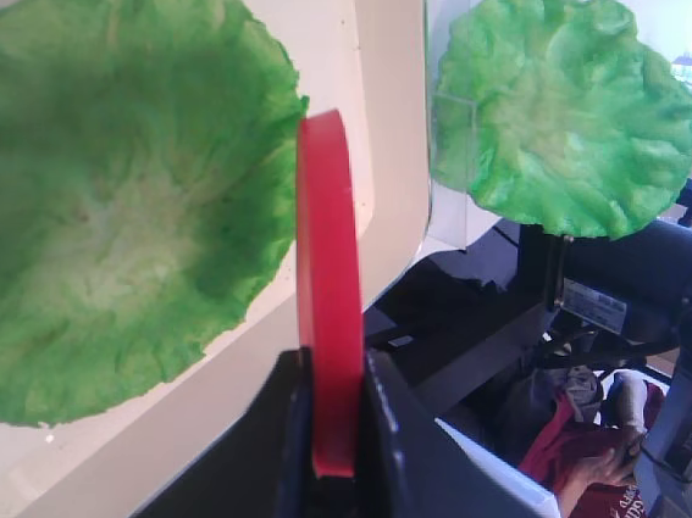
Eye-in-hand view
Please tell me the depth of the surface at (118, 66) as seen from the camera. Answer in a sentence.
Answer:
From where the picture was taken, the surface at (118, 66) is about 13.5 centimeters away.
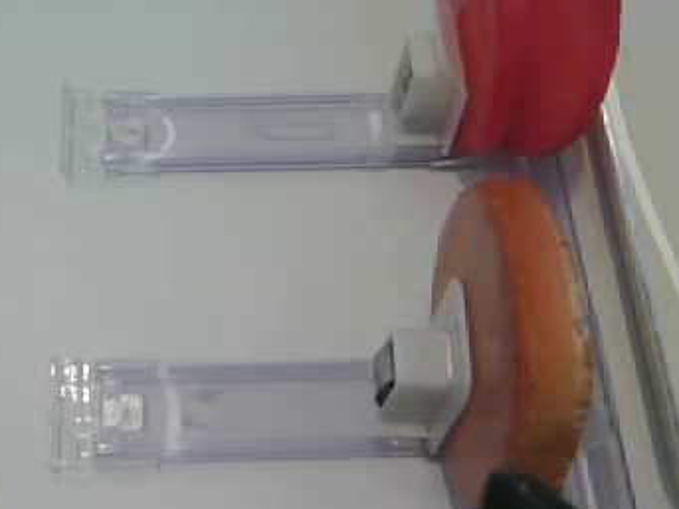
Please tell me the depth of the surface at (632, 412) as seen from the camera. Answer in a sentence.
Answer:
From where the picture was taken, the surface at (632, 412) is about 33.5 centimeters away.
